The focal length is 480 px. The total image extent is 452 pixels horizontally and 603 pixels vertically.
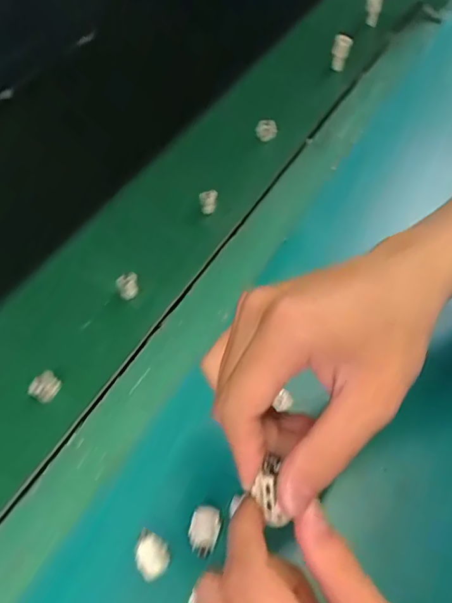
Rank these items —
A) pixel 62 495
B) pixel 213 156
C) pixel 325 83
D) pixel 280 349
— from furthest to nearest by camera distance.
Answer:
pixel 213 156, pixel 325 83, pixel 62 495, pixel 280 349

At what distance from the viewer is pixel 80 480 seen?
364 millimetres

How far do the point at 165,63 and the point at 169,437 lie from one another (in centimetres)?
108.0

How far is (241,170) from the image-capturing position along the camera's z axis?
96.6 cm

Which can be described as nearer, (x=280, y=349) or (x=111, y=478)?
(x=280, y=349)

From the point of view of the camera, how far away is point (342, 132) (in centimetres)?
64.6

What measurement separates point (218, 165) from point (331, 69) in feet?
1.065

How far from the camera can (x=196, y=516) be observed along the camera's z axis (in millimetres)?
340

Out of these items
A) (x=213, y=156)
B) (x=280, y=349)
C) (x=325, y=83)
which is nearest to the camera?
(x=280, y=349)

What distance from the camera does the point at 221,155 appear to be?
0.956 metres

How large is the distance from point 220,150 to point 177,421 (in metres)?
0.691

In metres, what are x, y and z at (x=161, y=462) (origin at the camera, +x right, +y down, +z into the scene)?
(-0.050, 0.126, 0.375)

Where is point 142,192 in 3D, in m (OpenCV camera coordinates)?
(-0.186, -0.242, 1.063)

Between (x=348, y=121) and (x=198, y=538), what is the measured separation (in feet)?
1.778

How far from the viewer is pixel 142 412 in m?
0.380

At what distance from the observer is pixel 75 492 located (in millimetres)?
361

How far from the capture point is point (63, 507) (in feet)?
1.172

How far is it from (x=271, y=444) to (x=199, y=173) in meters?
0.847

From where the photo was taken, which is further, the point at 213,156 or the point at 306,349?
the point at 213,156

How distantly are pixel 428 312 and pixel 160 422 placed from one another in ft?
0.753

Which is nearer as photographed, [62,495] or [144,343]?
[62,495]

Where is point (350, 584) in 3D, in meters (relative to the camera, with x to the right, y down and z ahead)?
(0.051, 0.115, 0.196)

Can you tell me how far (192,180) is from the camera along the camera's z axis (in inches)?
39.93
